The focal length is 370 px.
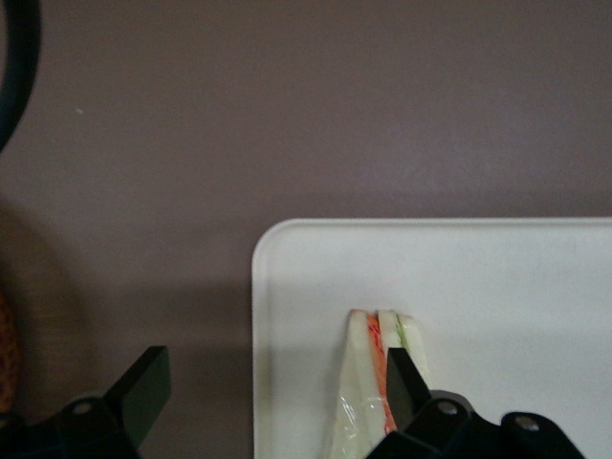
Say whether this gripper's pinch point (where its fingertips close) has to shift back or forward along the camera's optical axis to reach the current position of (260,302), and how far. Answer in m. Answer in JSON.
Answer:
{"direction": "forward", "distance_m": 0.111}

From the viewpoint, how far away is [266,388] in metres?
0.277

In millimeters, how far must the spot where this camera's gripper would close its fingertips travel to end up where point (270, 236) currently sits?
122

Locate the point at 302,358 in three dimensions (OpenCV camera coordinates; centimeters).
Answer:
(-0.4, 9.2, 27.6)

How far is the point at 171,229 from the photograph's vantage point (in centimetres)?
28.3

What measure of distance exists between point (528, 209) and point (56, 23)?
0.382 m

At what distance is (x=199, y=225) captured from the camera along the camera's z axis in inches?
11.09

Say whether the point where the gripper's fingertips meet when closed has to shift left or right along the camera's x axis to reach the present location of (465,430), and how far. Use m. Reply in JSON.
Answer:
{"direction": "right", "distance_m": 0.053}

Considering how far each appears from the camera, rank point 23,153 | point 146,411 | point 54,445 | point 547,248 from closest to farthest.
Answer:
point 54,445, point 146,411, point 547,248, point 23,153

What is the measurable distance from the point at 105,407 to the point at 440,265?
0.227m

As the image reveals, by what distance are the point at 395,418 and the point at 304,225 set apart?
0.537ft

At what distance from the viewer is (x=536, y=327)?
0.267m

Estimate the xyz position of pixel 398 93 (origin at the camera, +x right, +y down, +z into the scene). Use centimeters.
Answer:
(6.6, -10.4, 27.2)

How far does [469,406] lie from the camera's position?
0.106m

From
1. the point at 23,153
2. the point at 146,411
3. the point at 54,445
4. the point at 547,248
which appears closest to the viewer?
the point at 54,445

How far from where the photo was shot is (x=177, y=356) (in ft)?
0.934

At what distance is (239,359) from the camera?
282 mm

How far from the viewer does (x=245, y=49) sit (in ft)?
0.909

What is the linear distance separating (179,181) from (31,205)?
0.395ft

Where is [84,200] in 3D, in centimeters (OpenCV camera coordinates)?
(-17.4, -2.7, 28.6)

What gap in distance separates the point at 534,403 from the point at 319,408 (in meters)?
0.156

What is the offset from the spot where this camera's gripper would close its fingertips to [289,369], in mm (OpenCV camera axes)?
(-2, 49, 113)

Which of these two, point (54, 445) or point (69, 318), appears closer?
point (54, 445)

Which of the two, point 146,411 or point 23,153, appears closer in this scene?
point 146,411

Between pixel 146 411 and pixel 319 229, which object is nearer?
pixel 146 411

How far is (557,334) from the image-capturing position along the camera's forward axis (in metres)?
0.266

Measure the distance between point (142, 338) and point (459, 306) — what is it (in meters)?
0.241
